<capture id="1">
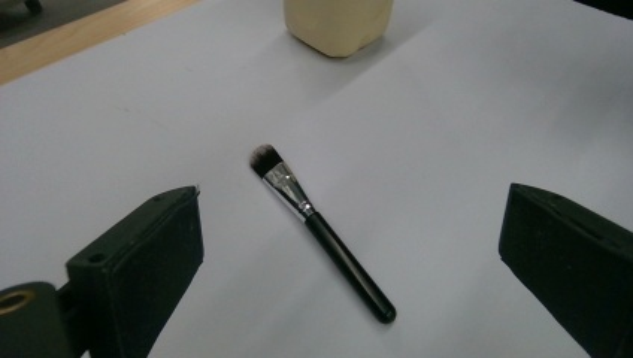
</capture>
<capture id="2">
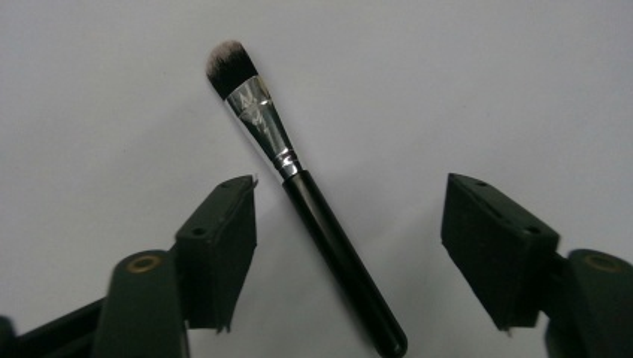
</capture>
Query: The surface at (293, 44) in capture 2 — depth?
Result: approximately 5.8 in
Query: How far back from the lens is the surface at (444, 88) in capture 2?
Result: approximately 5.6 in
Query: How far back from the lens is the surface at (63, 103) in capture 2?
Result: approximately 5.6 in
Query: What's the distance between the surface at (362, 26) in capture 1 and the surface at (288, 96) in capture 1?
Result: approximately 3.4 in
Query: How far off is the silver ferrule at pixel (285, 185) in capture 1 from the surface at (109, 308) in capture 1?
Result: approximately 6.4 in
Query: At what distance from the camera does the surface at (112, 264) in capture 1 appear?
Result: approximately 2.3 in
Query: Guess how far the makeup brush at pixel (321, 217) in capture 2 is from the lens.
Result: approximately 4.8 in
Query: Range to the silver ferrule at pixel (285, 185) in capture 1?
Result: approximately 8.6 in
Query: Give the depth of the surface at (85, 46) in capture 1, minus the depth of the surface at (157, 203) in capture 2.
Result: 7.7 in
